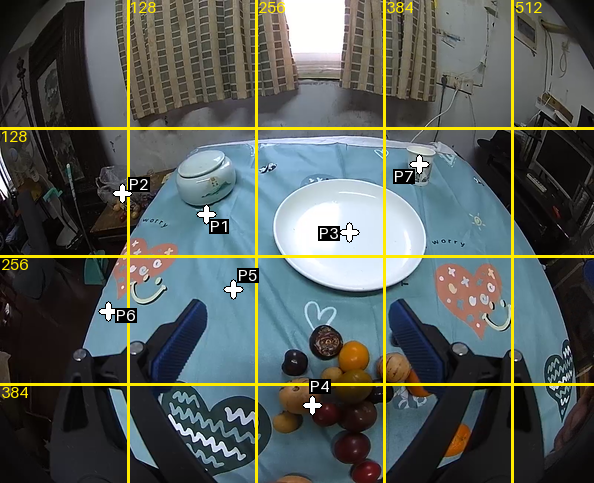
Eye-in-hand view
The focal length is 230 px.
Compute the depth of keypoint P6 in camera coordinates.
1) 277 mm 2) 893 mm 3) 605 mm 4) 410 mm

1)

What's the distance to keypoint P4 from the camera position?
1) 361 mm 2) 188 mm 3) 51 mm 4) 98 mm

2)

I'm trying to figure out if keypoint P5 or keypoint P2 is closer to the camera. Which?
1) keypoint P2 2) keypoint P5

2)

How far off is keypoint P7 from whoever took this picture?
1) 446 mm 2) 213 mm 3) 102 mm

1)

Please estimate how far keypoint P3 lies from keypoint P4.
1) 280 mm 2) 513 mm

1)

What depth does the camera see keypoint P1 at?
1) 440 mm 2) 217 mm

1)

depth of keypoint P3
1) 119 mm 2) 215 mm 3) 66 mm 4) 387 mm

4)

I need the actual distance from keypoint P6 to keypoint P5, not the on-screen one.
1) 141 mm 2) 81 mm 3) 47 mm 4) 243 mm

4)

